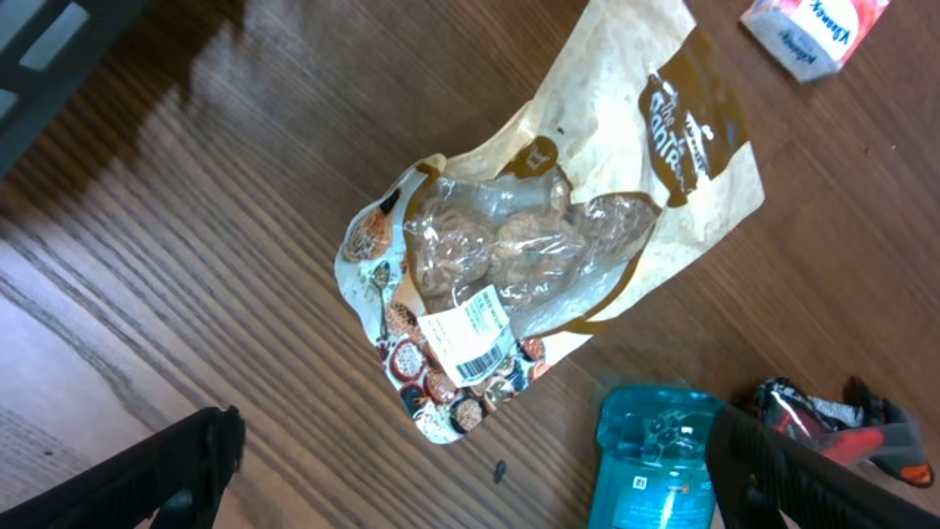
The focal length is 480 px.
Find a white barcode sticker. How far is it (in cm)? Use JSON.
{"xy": [467, 332], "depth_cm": 21.9}
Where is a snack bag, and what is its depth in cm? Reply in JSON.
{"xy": [523, 234], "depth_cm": 21.2}
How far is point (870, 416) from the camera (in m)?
0.29
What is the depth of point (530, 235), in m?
0.21
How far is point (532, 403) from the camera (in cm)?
26.1
